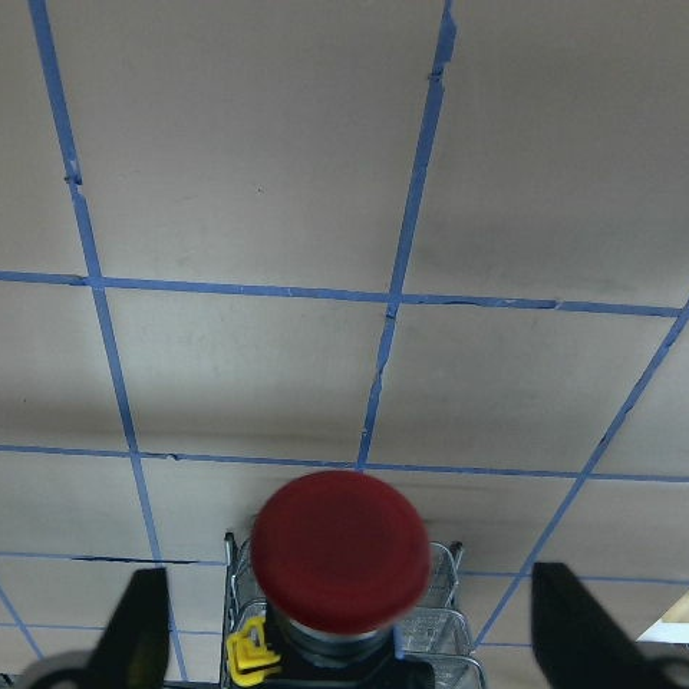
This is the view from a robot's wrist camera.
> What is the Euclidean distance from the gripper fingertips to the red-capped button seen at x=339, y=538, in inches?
0.8 inches.
